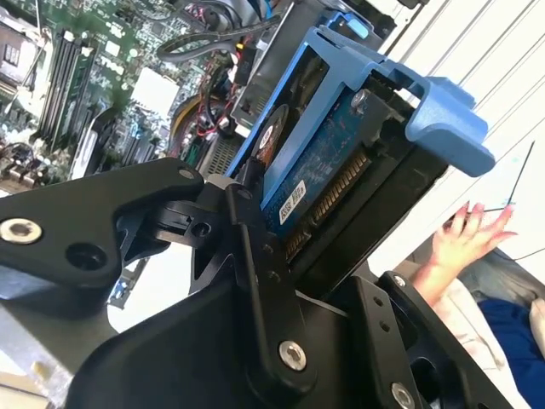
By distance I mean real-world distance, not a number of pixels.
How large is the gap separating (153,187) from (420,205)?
1.582 feet

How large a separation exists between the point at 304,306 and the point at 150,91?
379mm

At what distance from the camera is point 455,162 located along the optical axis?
0.277 ft

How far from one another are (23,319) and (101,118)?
1.178 ft

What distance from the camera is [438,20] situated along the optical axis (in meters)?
0.370

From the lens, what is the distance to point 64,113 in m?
0.403

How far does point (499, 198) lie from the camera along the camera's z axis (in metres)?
0.601

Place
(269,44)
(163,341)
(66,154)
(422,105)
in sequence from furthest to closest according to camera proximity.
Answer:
1. (66,154)
2. (269,44)
3. (422,105)
4. (163,341)

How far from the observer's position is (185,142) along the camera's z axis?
38.3 centimetres

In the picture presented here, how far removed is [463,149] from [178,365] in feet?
0.261

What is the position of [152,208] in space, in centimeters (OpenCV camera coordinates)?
(-3.5, 0.2, 9.9)

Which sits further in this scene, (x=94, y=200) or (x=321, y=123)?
(x=321, y=123)

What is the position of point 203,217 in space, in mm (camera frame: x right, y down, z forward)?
(-21, 5, 105)

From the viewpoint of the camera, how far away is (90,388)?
2.02 inches

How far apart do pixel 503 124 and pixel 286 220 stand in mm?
443

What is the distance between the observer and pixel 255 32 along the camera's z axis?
26.2 cm

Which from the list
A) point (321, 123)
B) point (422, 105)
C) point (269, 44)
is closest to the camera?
point (422, 105)

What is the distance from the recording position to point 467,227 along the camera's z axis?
22.08 inches

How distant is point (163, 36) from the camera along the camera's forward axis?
1.216 ft

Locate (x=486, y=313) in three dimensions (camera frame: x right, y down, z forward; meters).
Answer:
(0.506, 0.261, 0.784)

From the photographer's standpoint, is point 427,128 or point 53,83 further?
point 53,83

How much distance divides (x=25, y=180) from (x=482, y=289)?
37.16 inches

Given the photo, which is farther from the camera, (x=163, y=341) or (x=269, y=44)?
(x=269, y=44)
